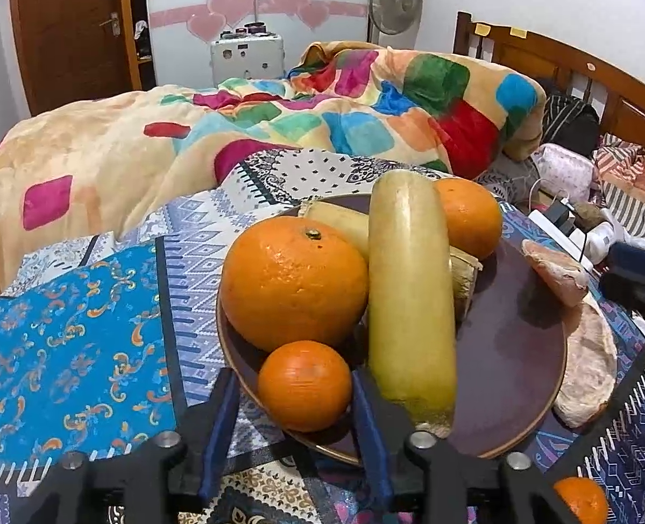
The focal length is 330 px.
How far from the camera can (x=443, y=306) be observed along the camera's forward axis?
120 millimetres

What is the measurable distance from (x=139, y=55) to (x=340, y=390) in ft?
6.767

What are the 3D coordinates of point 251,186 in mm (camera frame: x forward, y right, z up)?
(352, -77, 83)

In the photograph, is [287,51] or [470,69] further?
[287,51]

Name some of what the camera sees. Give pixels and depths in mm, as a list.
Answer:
- small orange [303, 385]: 105 mm
- long yellow-green fruit [411, 291]: 120 mm
- dark round plate [505, 355]: 150 mm
- colourful quilt [349, 108]: 598 mm

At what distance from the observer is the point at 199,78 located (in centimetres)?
162.6

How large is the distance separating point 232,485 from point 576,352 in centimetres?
19.5

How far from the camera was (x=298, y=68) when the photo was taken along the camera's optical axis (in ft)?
3.349

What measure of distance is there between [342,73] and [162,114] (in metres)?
0.512

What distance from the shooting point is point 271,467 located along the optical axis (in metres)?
0.117

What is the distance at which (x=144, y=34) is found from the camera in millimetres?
1341

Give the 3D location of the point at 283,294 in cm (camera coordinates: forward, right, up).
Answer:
(12.1, -1.4, -1.2)

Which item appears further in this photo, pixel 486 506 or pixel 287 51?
pixel 287 51

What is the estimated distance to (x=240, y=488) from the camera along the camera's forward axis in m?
0.109

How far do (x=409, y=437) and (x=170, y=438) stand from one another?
0.061 metres

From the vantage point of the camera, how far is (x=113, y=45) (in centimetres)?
160.8

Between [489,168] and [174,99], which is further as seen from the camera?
[174,99]

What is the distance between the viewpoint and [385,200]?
0.464ft
